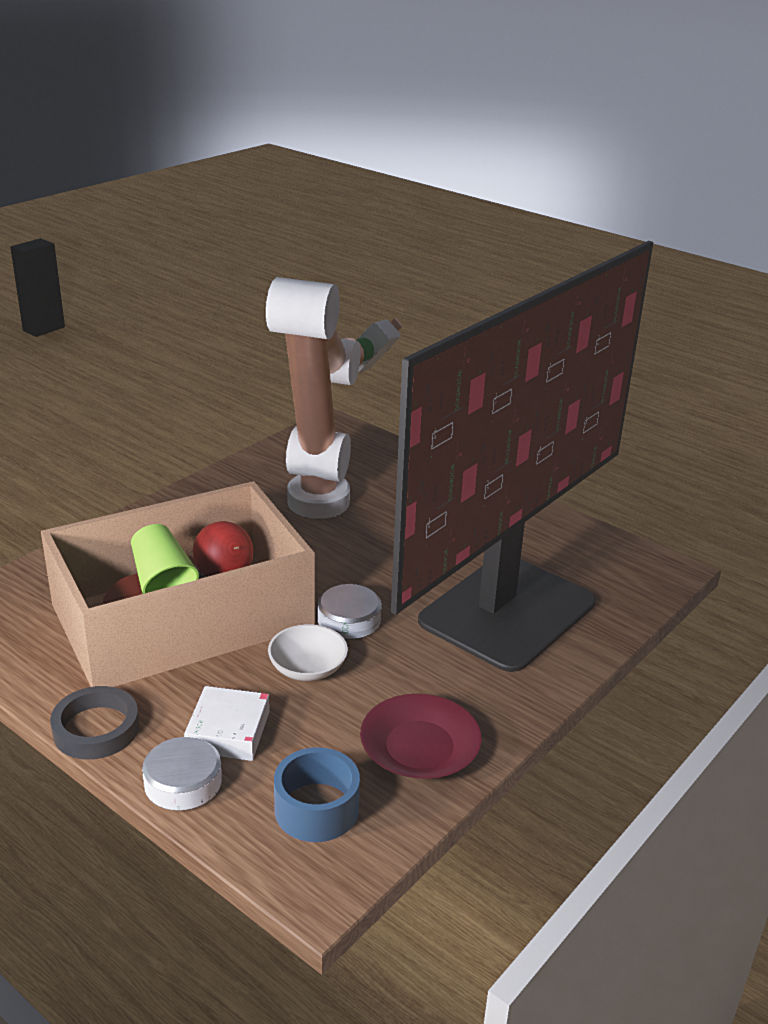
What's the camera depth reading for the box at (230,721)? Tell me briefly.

Somewhere near 1.29 m.

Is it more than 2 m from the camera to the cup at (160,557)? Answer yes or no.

No

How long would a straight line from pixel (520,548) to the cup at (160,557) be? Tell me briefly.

Close to 0.48 m.

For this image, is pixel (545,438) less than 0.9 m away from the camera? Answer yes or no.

No

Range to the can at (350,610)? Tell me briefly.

1.47 m from the camera.

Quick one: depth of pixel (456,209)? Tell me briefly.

It's roughly 6.14 m from the lens.

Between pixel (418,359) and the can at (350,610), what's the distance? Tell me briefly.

~0.45 m

